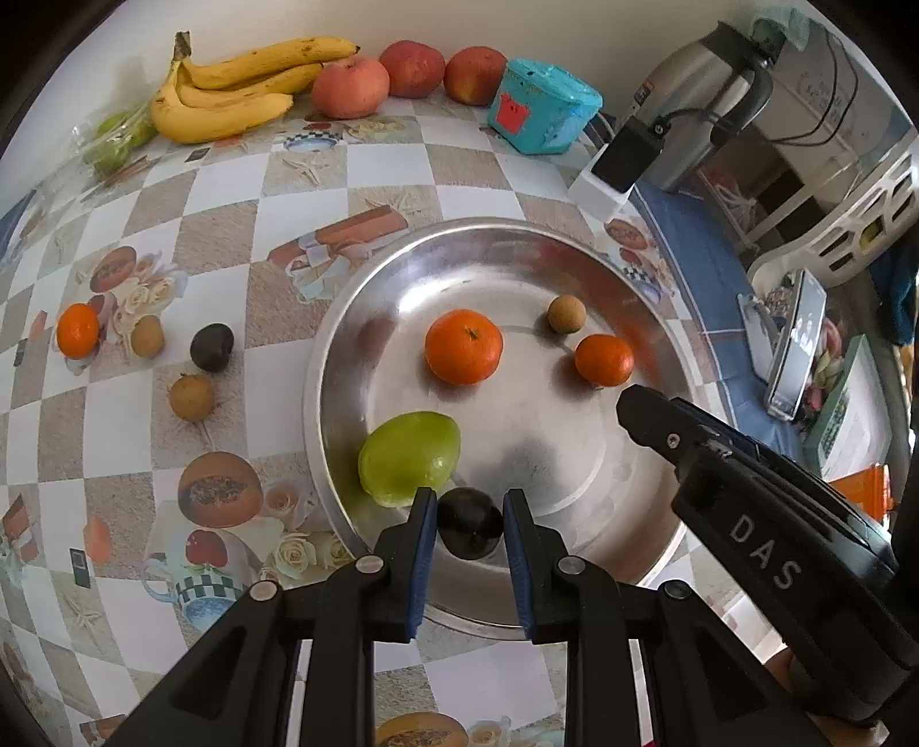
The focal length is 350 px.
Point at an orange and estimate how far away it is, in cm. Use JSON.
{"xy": [464, 346], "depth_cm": 16.7}
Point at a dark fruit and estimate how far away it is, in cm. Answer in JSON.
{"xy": [470, 522], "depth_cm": 11.5}
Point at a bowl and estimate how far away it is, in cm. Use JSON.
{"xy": [537, 429], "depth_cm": 20.1}
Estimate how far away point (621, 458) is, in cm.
21.1
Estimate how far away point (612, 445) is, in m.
0.212
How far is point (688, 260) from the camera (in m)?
0.305
